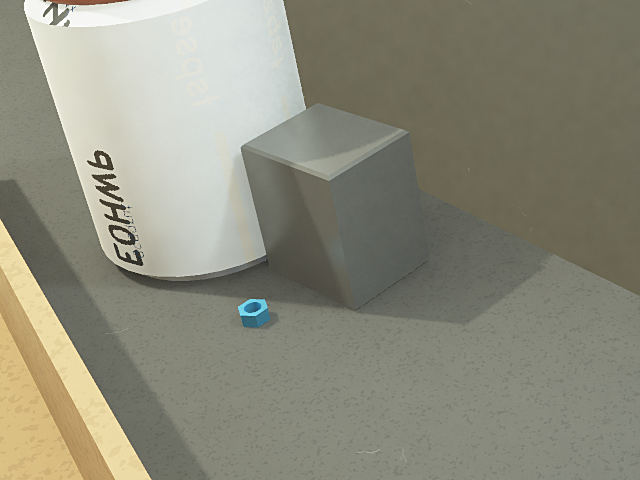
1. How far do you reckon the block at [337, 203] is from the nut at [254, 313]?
51 mm
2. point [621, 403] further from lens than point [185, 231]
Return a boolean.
False
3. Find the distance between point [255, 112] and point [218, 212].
38 mm
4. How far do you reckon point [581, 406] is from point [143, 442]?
132 mm
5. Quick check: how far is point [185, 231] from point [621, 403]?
164 mm
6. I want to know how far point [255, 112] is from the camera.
422 mm
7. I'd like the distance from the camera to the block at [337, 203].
393 mm
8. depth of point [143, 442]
376 mm
